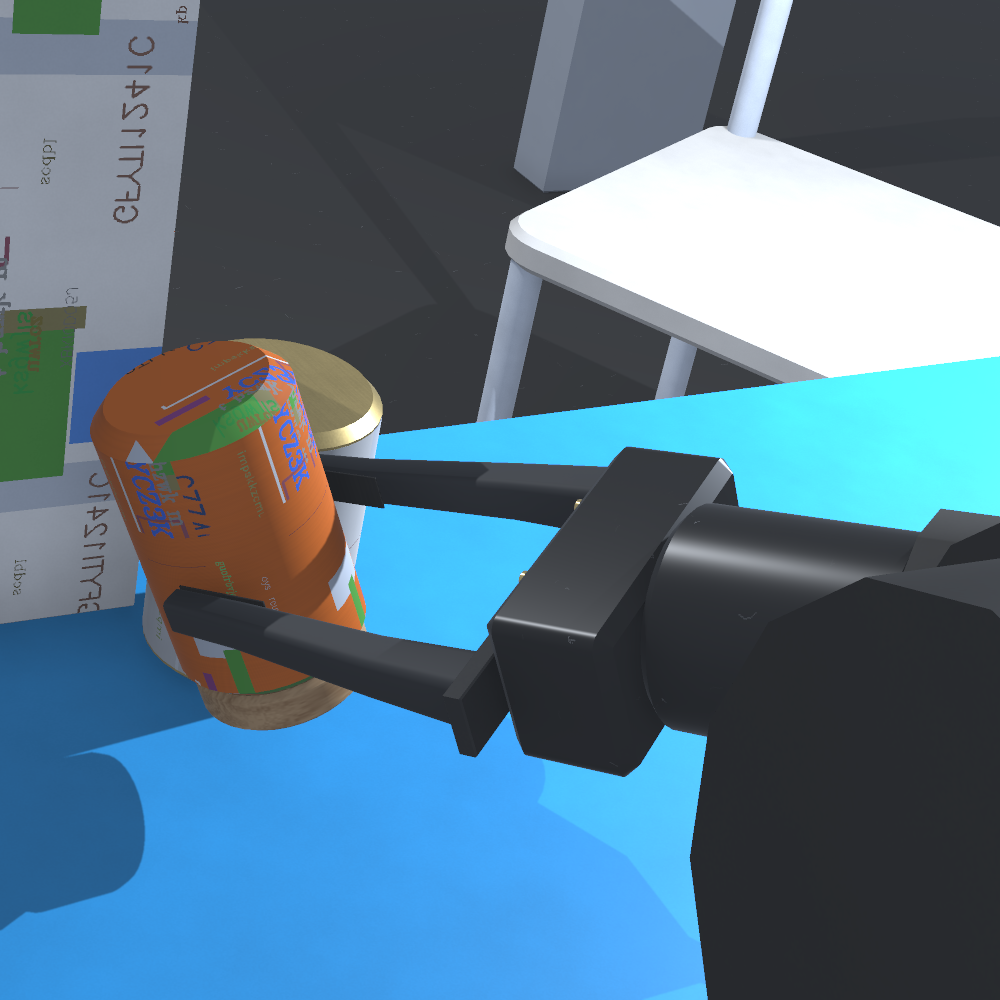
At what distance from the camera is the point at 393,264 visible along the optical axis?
2.473m

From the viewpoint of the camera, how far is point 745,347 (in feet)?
4.573

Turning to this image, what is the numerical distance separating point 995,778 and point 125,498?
1.246ft

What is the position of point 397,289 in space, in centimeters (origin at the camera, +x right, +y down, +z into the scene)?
(-13.2, -27.0, 241.1)

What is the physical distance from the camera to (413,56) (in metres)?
3.198

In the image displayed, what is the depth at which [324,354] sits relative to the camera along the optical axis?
67.3cm

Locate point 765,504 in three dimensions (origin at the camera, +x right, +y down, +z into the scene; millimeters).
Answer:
(123, 2, 867)

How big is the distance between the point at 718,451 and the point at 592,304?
160.1 centimetres

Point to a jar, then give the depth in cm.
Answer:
(230, 513), 55.4 cm

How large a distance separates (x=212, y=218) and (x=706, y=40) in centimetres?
81.0

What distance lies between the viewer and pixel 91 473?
0.666 meters

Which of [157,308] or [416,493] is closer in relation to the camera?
[416,493]

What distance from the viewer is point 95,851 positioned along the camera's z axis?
596mm

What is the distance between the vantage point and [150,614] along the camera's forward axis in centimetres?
67.8

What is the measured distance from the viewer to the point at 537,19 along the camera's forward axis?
138.28 inches

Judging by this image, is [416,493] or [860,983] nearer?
[860,983]

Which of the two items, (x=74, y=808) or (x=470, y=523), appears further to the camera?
(x=470, y=523)

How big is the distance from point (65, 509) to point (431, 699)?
216 millimetres
